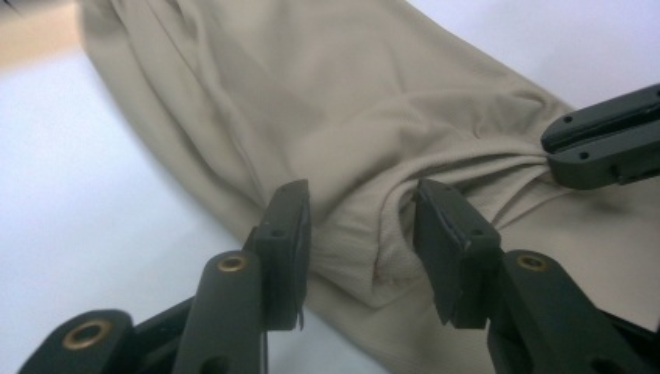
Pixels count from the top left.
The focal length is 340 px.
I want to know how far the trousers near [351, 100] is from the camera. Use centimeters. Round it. 17 centimeters.
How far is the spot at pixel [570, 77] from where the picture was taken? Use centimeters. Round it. 20 centimeters.
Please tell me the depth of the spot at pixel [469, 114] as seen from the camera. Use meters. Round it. 0.17 meters.
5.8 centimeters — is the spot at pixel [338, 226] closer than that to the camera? No.
